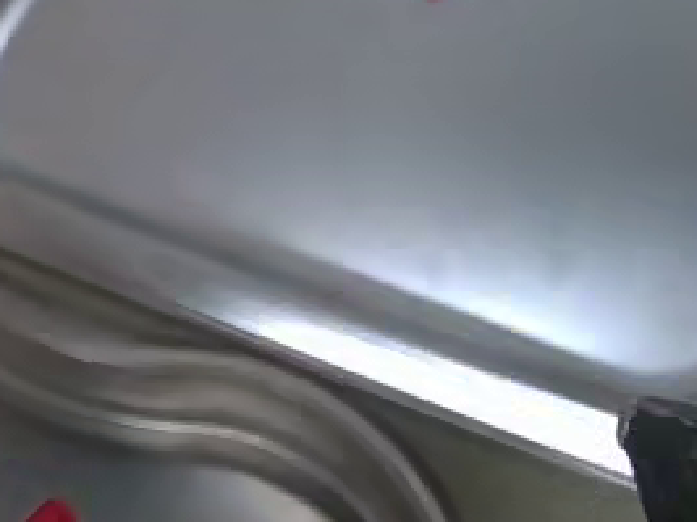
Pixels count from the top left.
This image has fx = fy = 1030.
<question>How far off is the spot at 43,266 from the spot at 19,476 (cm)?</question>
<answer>3.8</answer>
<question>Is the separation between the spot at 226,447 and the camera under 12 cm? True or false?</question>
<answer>False</answer>
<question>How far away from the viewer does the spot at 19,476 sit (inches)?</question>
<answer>7.0</answer>
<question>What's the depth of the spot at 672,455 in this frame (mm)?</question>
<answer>96</answer>
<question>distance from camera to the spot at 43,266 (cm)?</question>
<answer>17.8</answer>
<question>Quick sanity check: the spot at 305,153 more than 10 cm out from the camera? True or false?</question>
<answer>True</answer>
